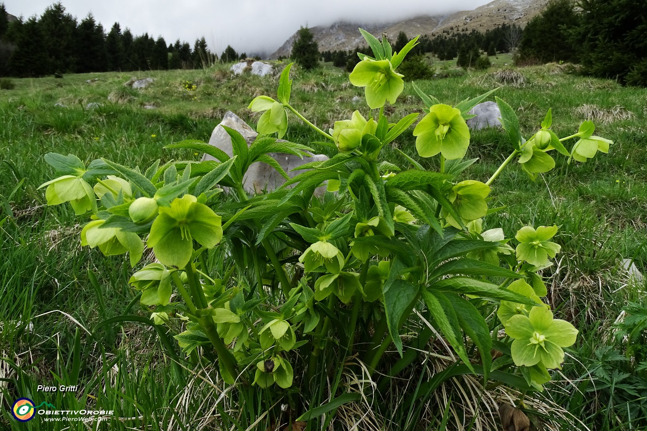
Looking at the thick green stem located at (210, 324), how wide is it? 0.4 inches
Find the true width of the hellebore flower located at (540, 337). 2.2 inches
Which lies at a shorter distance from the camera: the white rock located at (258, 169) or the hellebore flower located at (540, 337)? The hellebore flower
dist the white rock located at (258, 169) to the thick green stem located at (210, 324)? 35.8 inches
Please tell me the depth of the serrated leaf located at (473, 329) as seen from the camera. 14.0 inches
